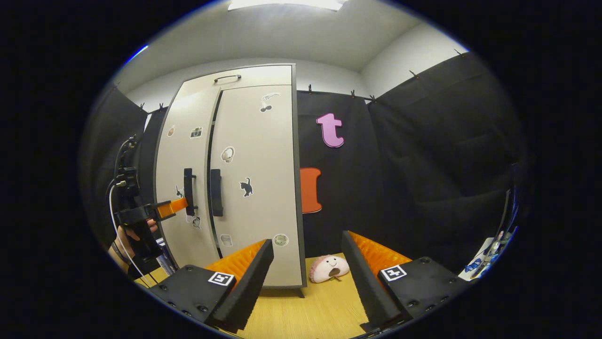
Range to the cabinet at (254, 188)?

40.4 cm

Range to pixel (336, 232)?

96.4 cm

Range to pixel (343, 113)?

104.7 cm

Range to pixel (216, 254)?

35.3 cm

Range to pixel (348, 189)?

98.5 cm

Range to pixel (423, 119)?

63.9 cm

